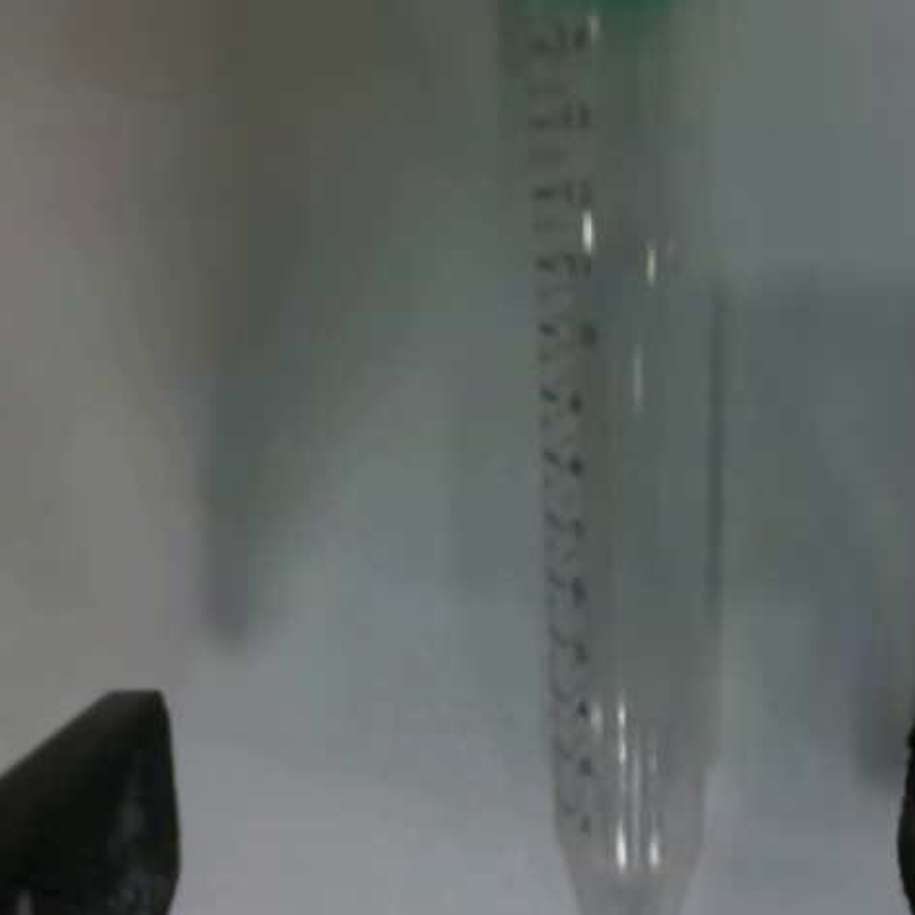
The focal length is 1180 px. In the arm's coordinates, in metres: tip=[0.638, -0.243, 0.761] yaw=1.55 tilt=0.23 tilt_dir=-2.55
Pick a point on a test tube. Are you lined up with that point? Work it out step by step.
Test tube: at (621, 490)
Going straight down, the gripper lands at: (534, 719)
Offset right in the picture: about 0.008 m
Offset up in the picture: about 0.026 m
Picture right, in the arm's axes = (cos(yaw), sin(yaw)) = (cos(1.55), sin(1.55)) = (0.021, 1.000)
Picture up, in the arm's axes = (-sin(yaw), cos(yaw)) = (-1.000, 0.021)
Move = offset right * picture right + offset up * picture up = 0.008 * (0.021, 1.000) + 0.026 * (-1.000, 0.021) = (-0.026, 0.009) m
Goal = tip + move = (0.638, -0.243) + (-0.026, 0.009) = (0.612, -0.234) m
Length of the move = sqrt((-0.026)^2 + 0.009^2) = 0.028 m
Lined up (within 0.02 m)? 0.028 >= 0.02, so no
